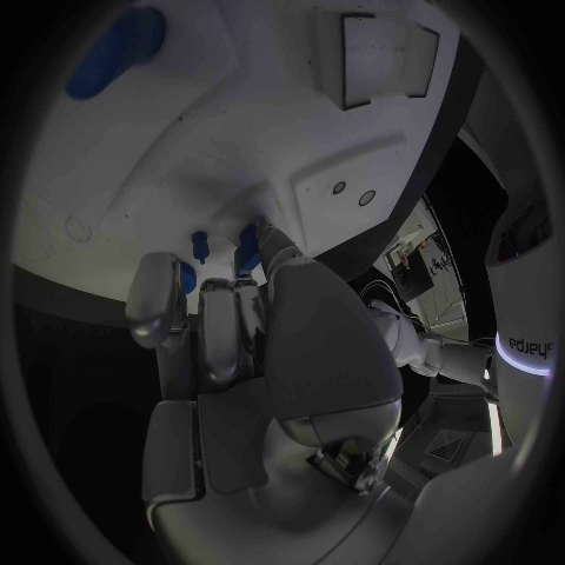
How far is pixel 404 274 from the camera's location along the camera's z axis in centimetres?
128.3

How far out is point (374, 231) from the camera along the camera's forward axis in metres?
0.263

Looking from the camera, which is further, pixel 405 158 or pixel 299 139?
pixel 405 158

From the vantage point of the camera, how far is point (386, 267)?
4.430ft

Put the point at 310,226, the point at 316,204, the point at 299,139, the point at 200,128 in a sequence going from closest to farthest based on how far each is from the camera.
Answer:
the point at 200,128 → the point at 299,139 → the point at 316,204 → the point at 310,226

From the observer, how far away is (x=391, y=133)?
0.088 meters

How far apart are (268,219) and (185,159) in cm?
7.8

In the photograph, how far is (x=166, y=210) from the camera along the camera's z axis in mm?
90

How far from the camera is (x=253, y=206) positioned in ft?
0.376

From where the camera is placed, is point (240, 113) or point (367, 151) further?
point (367, 151)

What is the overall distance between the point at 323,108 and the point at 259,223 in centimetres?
8.5

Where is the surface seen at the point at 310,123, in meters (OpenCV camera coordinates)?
(0.019, -0.078, 0.076)

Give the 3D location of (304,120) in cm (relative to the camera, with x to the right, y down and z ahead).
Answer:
(1.5, -7.7, 7.4)

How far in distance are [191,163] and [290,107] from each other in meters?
0.061

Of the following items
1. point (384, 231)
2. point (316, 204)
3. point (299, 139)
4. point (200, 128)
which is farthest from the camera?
point (384, 231)

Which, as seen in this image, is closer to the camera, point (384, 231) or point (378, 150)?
point (378, 150)

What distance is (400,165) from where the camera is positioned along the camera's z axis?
120 millimetres

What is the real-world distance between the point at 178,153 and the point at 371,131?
13.2 centimetres

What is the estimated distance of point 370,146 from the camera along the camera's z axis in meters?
0.097

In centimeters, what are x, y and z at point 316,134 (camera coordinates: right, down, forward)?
(2.4, -7.7, 8.4)

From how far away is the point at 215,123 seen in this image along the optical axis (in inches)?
2.41

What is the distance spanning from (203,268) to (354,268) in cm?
43.5

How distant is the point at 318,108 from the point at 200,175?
3.09 inches
